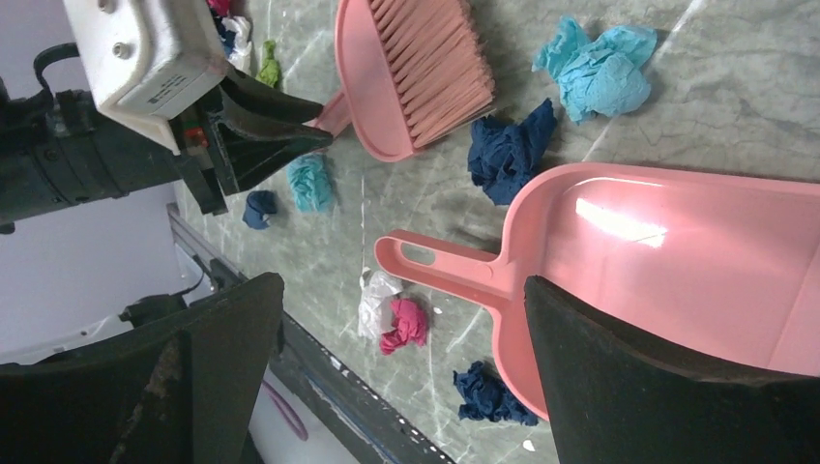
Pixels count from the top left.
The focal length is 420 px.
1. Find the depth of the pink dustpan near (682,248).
17.7 centimetres
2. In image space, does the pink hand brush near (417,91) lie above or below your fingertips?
Above
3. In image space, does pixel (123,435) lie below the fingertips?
Yes
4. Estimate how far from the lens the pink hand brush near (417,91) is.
24.5 centimetres
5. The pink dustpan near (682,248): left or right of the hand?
Right
